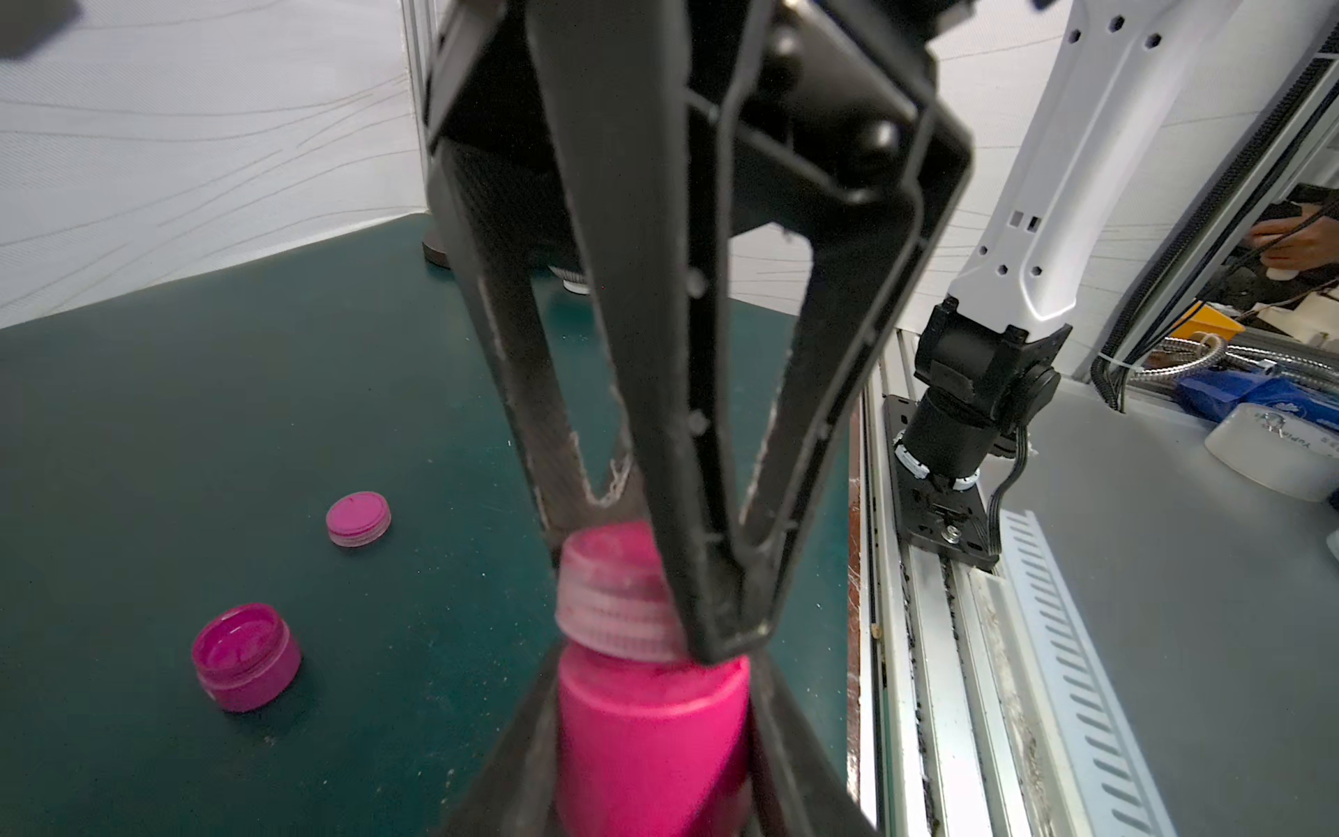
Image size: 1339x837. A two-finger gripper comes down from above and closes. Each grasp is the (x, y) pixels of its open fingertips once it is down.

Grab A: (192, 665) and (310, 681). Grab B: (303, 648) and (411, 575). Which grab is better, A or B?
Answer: A

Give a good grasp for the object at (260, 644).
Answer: [[181, 720], [319, 624]]

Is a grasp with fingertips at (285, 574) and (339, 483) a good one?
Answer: No

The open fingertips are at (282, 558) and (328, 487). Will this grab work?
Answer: No

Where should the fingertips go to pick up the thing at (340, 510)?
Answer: [[308, 542], [409, 505]]

